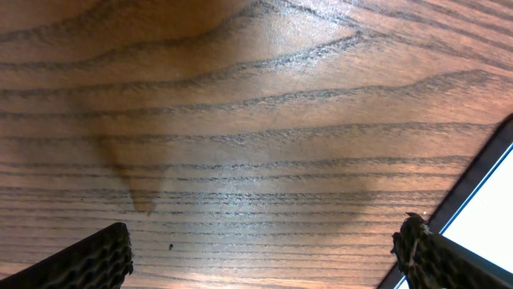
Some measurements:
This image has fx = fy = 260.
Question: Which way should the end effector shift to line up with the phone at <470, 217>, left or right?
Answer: Right

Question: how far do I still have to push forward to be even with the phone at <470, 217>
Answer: 25 mm

